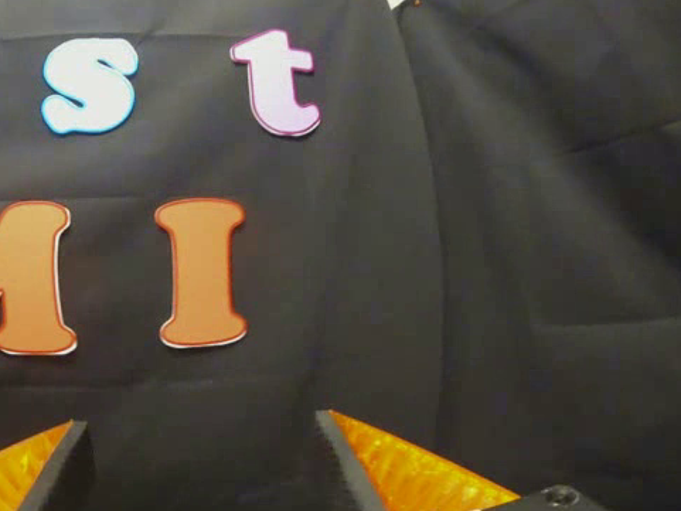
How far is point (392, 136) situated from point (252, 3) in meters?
0.52

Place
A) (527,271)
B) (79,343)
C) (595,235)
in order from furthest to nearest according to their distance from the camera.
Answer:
(527,271) → (595,235) → (79,343)

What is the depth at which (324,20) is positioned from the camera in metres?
1.08

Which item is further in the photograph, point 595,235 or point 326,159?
point 326,159

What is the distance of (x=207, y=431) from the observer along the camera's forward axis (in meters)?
0.80

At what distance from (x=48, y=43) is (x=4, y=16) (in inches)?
6.53

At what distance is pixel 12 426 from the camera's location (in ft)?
2.08

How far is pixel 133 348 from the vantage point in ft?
2.46

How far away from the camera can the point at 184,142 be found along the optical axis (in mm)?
836

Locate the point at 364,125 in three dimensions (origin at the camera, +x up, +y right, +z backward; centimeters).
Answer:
(34.5, 6.9, -105.5)

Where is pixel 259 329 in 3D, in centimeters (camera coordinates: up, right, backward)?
(-16.1, -14.9, -86.6)

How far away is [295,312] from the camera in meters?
0.90

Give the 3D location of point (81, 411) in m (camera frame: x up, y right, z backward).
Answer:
(-0.333, -0.444, -0.696)

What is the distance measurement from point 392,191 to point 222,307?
48.5cm

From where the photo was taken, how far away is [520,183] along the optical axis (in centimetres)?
94.9

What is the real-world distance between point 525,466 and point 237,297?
731 mm

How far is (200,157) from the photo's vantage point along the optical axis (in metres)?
0.85

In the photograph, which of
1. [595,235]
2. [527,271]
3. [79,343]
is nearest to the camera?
[79,343]

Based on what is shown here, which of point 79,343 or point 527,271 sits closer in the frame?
point 79,343

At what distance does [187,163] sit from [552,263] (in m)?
0.76

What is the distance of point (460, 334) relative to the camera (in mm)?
1017

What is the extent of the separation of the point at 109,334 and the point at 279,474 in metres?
0.49

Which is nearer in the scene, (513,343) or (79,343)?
(79,343)
